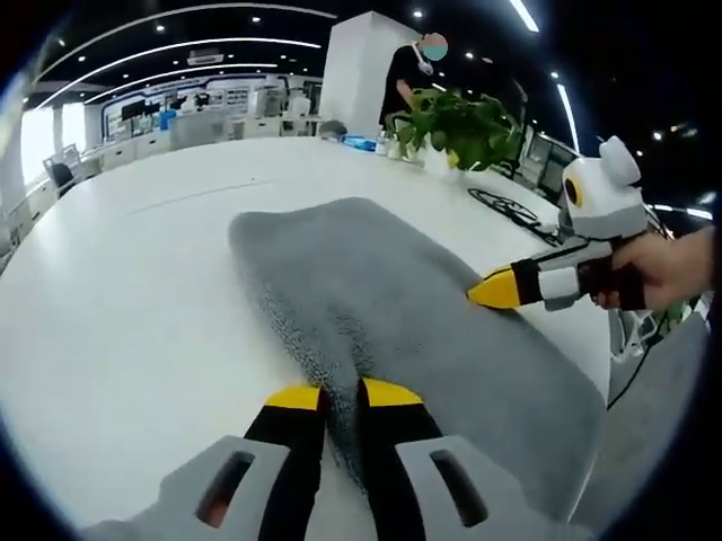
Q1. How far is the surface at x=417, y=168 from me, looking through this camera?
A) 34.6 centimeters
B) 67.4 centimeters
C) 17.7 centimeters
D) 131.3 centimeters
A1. B)

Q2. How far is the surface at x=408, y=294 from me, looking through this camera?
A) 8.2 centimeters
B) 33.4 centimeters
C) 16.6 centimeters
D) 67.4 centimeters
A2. C)

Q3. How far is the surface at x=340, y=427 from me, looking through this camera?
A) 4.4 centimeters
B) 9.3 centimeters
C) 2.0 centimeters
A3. B)

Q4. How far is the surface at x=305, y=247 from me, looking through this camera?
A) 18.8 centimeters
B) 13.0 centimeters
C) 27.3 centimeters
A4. A)

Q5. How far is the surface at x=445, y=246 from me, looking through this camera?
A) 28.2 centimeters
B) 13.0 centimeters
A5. A)

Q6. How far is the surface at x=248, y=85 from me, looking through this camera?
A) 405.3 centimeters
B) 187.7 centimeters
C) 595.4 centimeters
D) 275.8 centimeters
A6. A)

